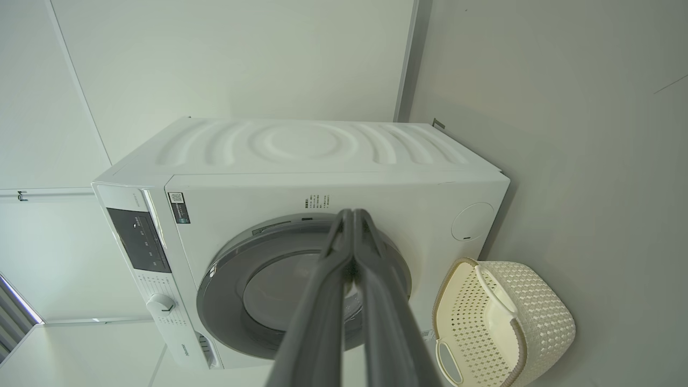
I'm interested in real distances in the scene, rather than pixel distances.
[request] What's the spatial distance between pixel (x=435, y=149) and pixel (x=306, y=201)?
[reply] ~13.8 in
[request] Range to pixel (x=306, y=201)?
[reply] About 17.5 in.
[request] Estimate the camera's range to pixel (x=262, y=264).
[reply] Roughly 19.2 in from the viewpoint.
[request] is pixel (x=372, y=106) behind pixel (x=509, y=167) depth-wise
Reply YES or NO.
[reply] YES
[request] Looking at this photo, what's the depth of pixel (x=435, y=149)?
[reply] Depth: 24.5 in.
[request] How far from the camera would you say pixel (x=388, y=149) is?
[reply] Depth: 23.8 in.
